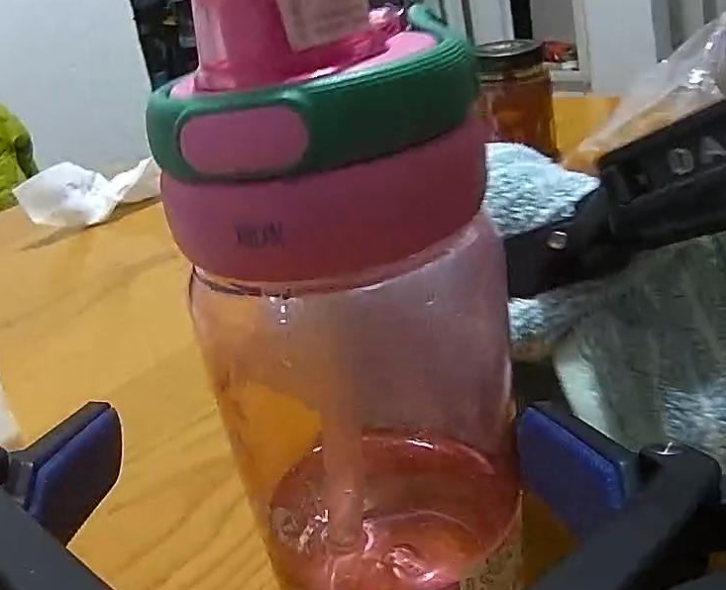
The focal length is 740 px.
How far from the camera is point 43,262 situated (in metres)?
0.553

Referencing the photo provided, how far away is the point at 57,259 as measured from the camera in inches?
21.75

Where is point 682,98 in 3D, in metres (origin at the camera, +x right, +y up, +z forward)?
(0.179, 0.106, 0.373)

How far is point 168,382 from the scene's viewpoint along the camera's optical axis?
1.189 feet

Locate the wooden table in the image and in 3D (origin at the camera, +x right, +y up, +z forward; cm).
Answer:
[77,293], at (-19.6, -0.1, 48.5)

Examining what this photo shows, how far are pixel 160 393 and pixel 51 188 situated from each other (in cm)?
32.6

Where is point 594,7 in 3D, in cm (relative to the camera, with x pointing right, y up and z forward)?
(91.4, 109.8, 261.9)

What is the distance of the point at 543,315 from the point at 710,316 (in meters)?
0.049

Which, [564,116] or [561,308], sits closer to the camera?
[561,308]

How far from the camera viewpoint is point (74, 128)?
1661 mm

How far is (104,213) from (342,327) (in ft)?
1.795

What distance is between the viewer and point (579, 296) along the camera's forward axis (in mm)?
200

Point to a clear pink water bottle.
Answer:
(364, 362)

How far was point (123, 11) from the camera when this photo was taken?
1.716m

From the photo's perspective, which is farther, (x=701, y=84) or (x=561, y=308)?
(x=701, y=84)

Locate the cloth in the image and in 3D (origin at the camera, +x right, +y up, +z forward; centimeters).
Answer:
[662, 343], at (8.3, -1.4, 19.5)

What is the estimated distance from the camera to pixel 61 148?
5.390 ft

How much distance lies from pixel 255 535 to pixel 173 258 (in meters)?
0.293

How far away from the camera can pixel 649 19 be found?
2.540 metres

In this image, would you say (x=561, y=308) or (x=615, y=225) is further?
(x=561, y=308)
